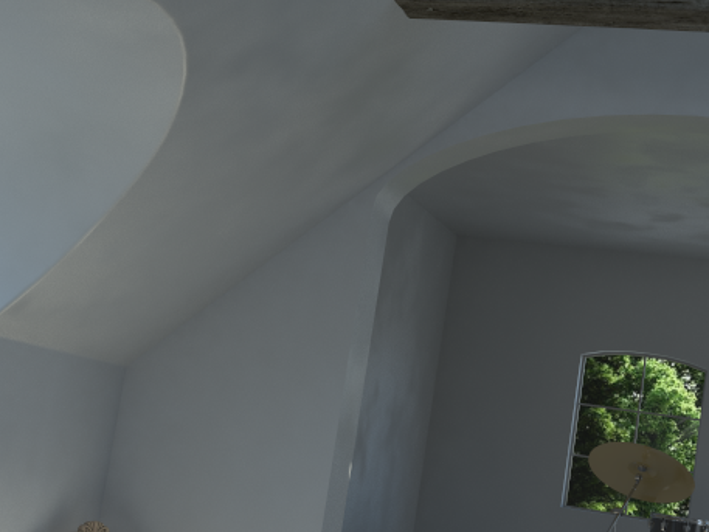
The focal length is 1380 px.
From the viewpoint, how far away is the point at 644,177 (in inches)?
319

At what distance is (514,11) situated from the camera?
456 cm

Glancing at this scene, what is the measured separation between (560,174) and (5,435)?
4.24m

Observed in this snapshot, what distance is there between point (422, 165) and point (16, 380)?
1.91 m

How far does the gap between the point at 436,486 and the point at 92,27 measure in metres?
7.24

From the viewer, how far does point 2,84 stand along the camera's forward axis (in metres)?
4.60

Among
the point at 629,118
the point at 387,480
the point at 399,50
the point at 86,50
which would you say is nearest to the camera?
the point at 86,50

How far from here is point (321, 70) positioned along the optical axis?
476cm

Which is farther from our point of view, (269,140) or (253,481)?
(253,481)

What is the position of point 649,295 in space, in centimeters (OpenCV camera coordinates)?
(226, 23, 1055)

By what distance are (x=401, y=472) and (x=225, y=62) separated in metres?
6.38

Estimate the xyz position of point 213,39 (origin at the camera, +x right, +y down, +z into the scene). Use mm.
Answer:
(-430, -690, 4199)

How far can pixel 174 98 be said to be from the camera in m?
4.40

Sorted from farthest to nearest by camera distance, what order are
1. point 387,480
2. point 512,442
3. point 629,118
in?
point 512,442, point 387,480, point 629,118

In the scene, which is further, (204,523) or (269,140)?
(204,523)

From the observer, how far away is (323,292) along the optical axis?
230 inches

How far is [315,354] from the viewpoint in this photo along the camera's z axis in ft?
19.0

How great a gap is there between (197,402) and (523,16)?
7.61 feet

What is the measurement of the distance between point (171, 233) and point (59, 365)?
80cm

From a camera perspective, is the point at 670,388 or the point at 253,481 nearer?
the point at 253,481

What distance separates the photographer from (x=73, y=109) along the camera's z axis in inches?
180

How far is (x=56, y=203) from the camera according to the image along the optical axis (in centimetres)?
482

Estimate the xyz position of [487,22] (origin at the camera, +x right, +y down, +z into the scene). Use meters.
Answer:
(0.50, -0.91, 5.16)
